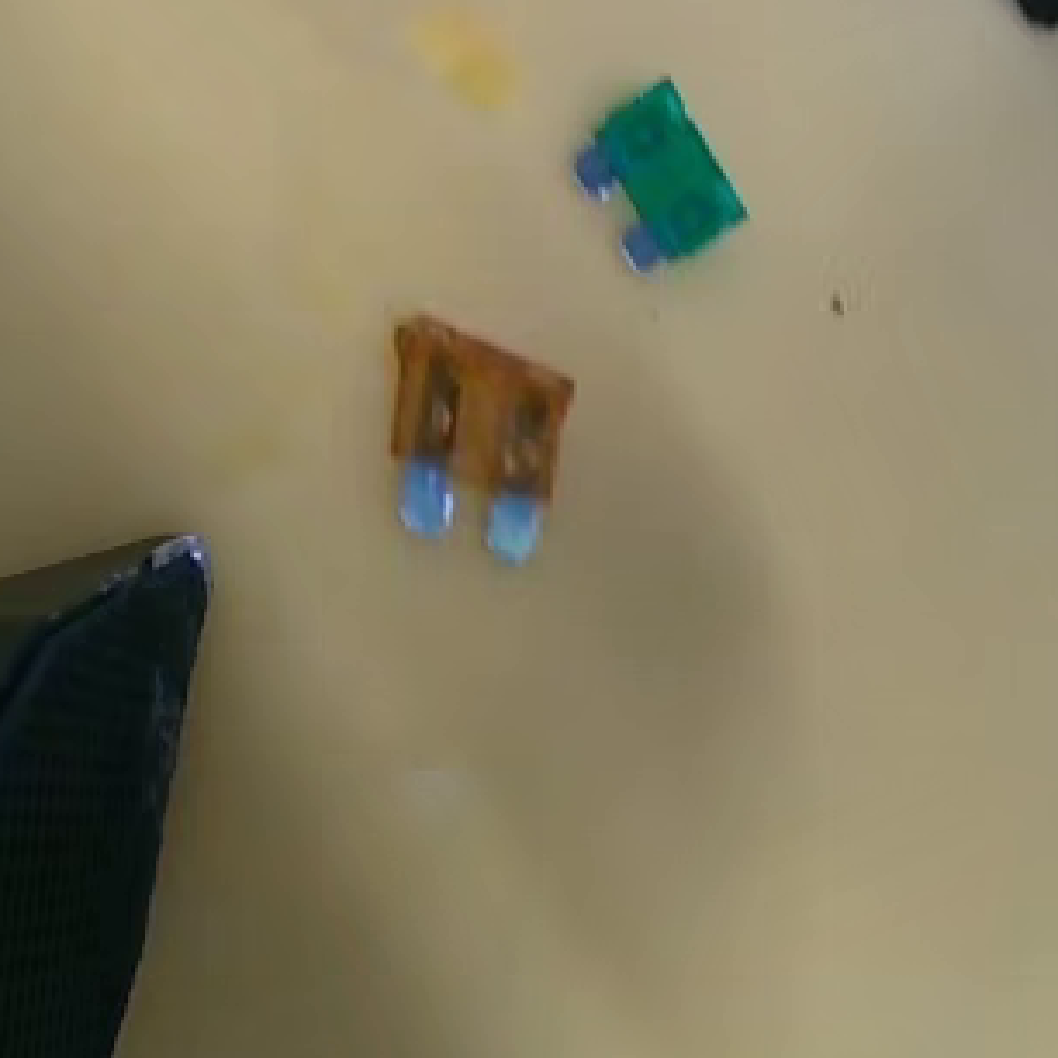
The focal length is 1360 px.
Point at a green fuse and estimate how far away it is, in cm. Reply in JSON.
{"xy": [648, 150], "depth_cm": 13.9}
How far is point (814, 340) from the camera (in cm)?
15.6
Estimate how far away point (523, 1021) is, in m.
0.107
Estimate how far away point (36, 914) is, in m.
0.069
